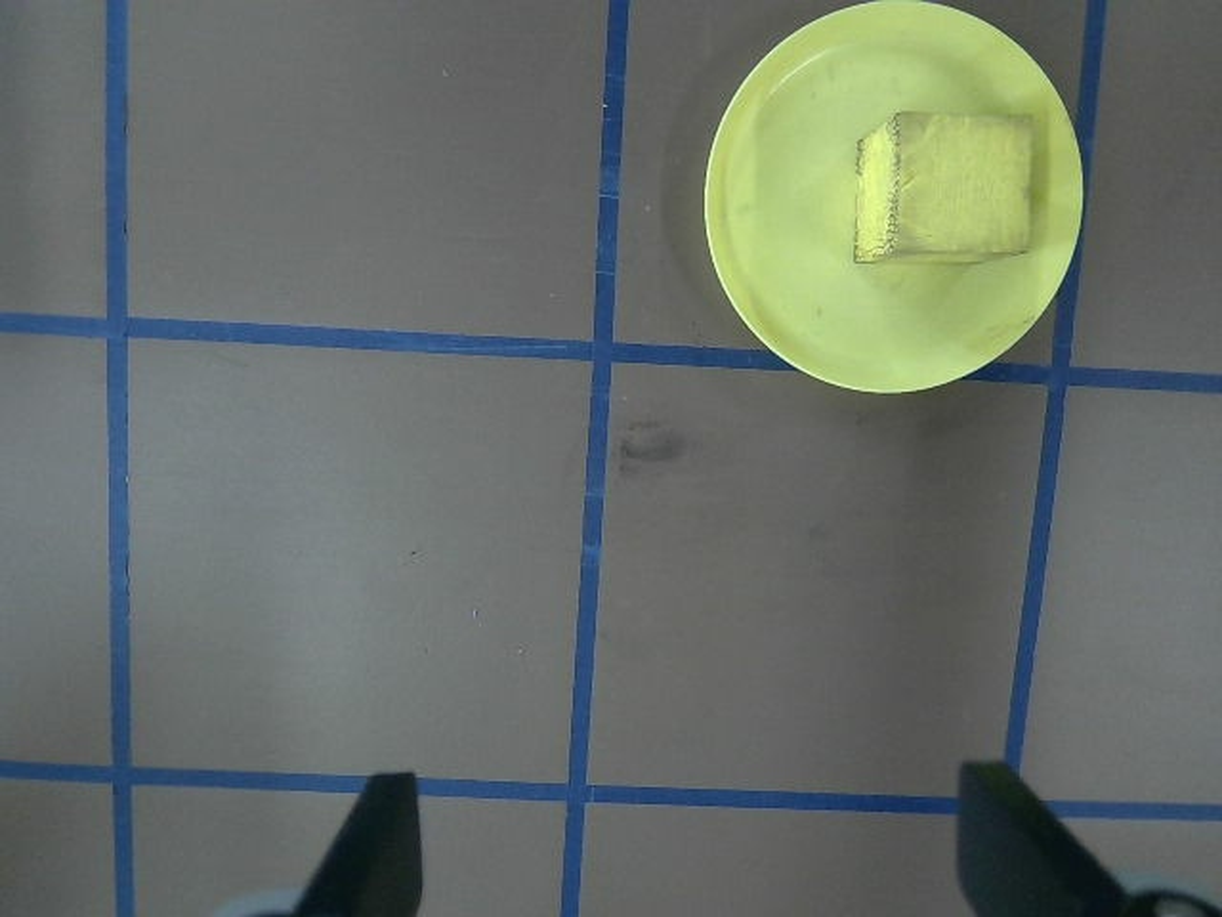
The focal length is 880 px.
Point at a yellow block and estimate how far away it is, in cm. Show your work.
Location: (949, 186)
Edges: (856, 187), (1032, 187)
Apparent size = 1032 - 856 = 176 px
True size: about 8.0 cm
Distance = focal length * true size / apparent size = 880 * 8.0 / 176 = 40.0 cm
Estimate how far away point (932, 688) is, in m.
0.480
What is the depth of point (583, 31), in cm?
43.0
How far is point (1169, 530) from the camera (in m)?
0.473
